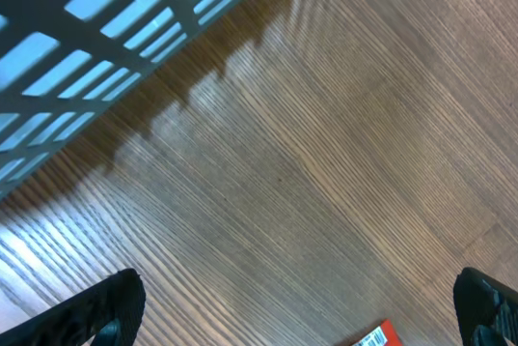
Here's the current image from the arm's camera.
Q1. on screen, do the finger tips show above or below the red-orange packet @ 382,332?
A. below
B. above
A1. B

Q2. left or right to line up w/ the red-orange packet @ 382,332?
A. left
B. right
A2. B

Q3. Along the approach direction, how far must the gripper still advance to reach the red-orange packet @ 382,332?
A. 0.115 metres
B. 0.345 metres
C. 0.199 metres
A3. A

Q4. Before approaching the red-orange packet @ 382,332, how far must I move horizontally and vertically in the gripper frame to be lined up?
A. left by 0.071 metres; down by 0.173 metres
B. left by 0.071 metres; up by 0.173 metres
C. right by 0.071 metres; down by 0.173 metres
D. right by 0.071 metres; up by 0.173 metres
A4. C

